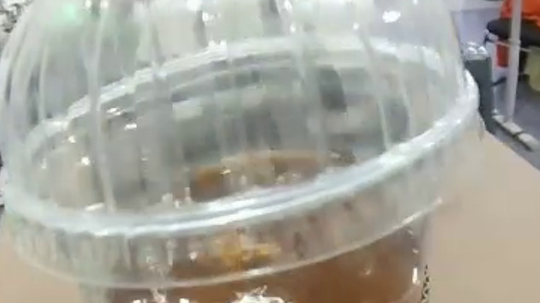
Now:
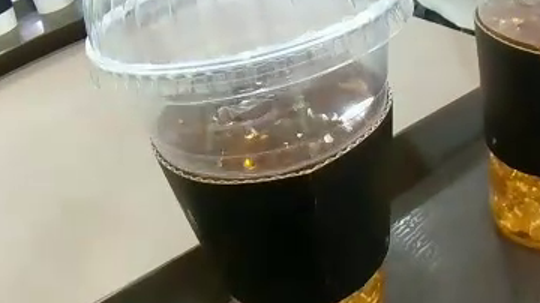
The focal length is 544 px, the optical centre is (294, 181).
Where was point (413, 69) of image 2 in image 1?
out of view
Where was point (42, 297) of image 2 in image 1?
out of view
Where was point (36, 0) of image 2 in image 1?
hidden
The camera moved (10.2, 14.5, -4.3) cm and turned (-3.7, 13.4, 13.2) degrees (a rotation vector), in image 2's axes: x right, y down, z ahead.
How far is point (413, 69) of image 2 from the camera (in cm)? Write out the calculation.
Same point in image 1: out of view, so can't triangulate
Estimated depth: about 41.8 cm
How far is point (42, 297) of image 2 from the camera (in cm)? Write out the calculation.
Same point in image 1: out of view, so can't triangulate
Estimated depth: about 28.2 cm
